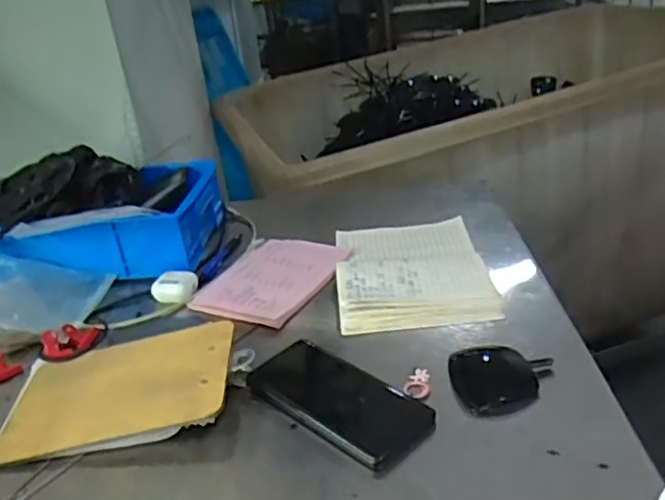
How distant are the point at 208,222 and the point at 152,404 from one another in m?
0.36

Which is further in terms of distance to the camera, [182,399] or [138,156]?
[138,156]

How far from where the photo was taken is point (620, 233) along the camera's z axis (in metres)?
1.62

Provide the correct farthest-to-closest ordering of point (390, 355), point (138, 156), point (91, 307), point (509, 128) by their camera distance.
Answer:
point (509, 128), point (138, 156), point (91, 307), point (390, 355)

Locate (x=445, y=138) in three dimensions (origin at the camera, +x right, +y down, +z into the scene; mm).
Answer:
(211, -207, 1199)

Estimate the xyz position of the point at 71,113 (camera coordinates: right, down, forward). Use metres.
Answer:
(-0.421, -0.219, 1.034)

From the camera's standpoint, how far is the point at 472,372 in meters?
0.60

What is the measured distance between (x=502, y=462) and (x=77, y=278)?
56.5 cm

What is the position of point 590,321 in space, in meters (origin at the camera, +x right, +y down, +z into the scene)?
(0.670, 0.186, 1.666)

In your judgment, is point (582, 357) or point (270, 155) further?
point (270, 155)

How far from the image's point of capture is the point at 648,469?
0.46 meters

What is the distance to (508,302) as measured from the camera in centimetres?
67.2

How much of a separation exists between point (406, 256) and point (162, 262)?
0.31m

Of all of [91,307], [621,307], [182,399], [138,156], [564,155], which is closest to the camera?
[182,399]

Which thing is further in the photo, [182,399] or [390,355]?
[390,355]

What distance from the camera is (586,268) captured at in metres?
1.60

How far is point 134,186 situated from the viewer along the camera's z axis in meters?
0.88

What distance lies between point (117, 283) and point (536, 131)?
2.912 feet

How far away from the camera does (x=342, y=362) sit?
0.60 meters

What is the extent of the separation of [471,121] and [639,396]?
101.0cm

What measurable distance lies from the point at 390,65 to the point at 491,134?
557 millimetres

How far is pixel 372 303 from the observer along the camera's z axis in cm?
68.8

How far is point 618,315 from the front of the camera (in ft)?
5.55
